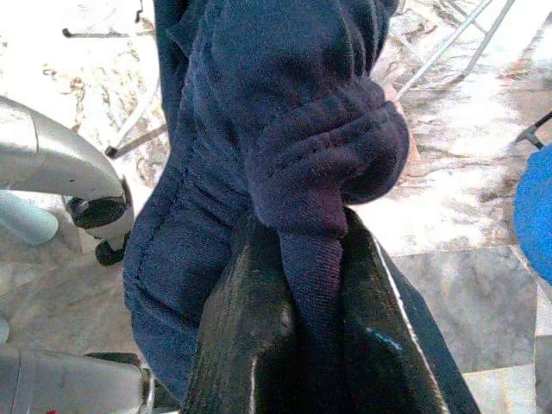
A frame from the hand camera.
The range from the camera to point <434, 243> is 94.9 cm.
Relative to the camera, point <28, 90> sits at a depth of 107.9 cm.
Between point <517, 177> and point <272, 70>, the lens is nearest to point <272, 70>.
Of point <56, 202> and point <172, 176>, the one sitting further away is point <56, 202>.
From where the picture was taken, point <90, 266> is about 86.2 cm away.
